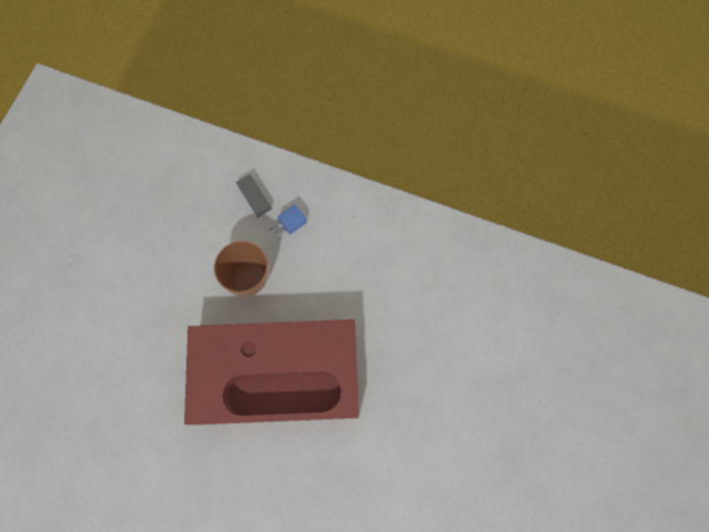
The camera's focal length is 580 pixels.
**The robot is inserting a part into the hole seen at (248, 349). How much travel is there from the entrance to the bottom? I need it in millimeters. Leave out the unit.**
5

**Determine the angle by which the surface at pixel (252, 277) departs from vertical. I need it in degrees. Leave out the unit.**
90

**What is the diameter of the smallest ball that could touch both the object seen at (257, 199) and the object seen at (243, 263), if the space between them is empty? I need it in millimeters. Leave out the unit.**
54

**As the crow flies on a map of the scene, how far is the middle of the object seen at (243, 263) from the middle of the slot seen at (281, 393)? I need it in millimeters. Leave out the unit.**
154

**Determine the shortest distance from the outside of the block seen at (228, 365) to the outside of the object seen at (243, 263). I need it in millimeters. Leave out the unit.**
35

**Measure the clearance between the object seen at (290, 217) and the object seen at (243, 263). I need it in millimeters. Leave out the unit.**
33

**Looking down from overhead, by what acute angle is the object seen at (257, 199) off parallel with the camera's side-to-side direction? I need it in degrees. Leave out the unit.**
58

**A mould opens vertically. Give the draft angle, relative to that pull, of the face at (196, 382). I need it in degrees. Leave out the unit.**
90

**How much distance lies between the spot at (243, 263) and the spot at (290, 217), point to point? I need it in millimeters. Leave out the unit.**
83

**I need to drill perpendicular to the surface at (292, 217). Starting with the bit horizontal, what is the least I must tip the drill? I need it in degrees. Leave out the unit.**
88

